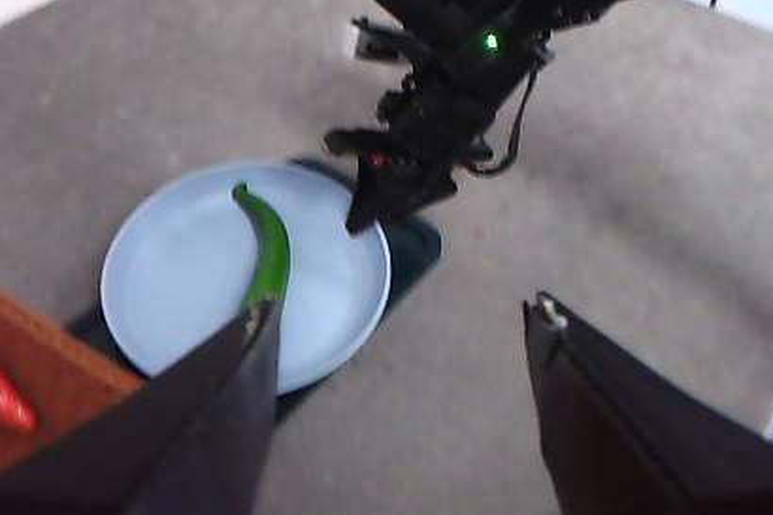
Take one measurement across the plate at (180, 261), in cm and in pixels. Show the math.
Physical size ≈ 20.9 cm
Edge pixels: (108, 253), (386, 292)
Size in the image = √((386 − 108)² + (292 − 253)²) = 281 px
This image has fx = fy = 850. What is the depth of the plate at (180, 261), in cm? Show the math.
Distance from the camera = focal length × physical size ÷ size in the image = 850 × 20.9 ÷ 281 = 63.2 cm
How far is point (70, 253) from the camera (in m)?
0.660
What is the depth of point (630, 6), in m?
0.969
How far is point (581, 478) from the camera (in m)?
0.106
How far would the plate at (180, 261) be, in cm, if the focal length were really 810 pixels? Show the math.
Distance from the camera = focal length × physical size ÷ size in the image = 810 × 20.9 ÷ 281 = 60.2 cm
